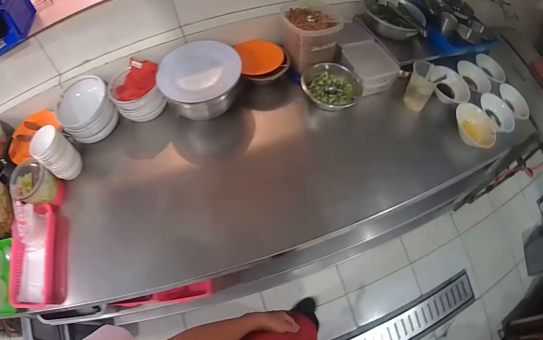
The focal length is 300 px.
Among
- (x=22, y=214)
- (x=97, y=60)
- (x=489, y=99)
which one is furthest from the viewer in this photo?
(x=489, y=99)

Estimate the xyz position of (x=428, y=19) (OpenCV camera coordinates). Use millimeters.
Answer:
(597, -534, 891)

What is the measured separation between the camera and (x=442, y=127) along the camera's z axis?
2.744 feet

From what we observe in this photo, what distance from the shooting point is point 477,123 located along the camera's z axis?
76.7 centimetres

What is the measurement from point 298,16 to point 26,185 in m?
0.907

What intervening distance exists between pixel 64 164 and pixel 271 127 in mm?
565

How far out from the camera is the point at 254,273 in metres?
0.942

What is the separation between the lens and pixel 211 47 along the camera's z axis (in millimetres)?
746

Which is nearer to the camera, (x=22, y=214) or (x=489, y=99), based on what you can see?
(x=22, y=214)

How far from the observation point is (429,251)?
1500mm

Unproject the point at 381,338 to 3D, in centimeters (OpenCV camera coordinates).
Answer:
(59.3, 82.2, 127.6)

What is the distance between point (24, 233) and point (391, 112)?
1094 mm

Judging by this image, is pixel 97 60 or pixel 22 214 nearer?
pixel 22 214

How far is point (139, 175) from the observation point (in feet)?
2.420

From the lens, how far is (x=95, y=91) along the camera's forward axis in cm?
70.5

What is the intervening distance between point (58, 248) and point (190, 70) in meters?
0.598

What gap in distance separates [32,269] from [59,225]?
0.496 feet

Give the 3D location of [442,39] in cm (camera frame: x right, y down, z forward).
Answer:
(62.8, -45.0, 87.5)

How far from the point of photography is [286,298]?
138.2cm

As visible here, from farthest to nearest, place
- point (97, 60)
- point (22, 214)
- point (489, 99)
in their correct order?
point (489, 99), point (97, 60), point (22, 214)

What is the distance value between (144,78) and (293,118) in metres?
0.424

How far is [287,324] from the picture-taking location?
0.617 meters
